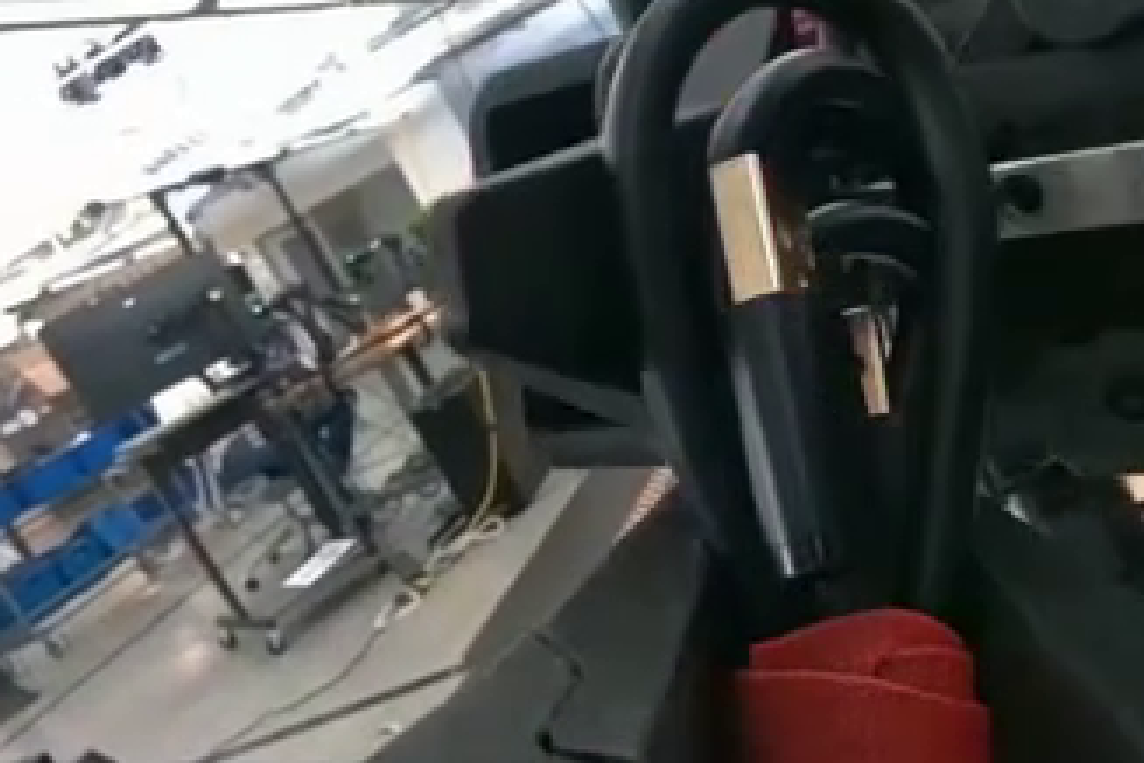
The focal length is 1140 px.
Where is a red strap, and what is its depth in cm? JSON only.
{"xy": [865, 729], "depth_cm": 8.1}
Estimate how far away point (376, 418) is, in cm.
417.8
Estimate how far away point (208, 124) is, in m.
4.856
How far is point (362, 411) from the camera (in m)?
4.165
